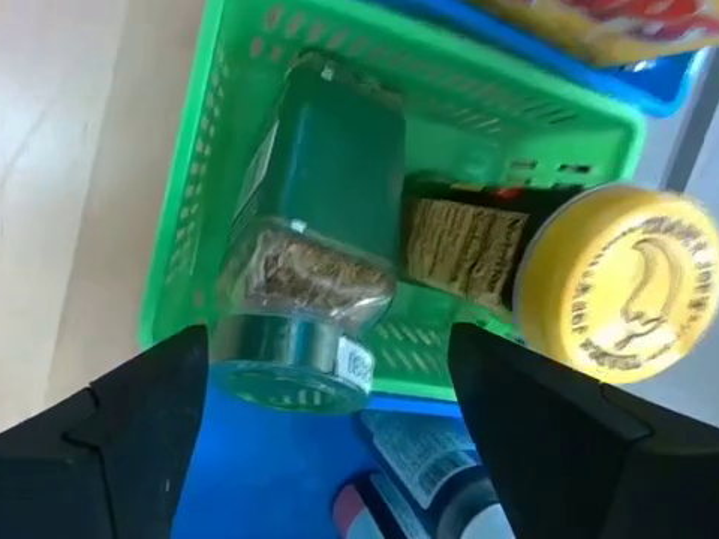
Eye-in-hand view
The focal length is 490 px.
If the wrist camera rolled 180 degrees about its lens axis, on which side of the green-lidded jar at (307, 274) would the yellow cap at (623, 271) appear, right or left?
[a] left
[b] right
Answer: [a]
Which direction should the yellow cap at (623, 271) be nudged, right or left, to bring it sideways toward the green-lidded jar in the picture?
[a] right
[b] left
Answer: [b]
